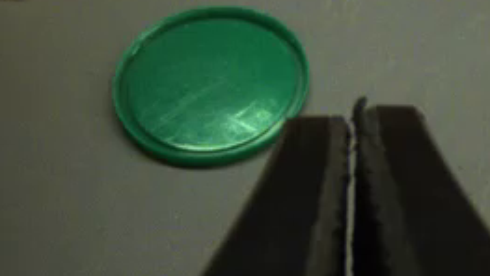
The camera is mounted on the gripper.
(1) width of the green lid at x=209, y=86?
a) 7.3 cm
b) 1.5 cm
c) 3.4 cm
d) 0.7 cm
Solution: a
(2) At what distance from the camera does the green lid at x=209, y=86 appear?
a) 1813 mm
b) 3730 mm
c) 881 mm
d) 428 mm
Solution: d
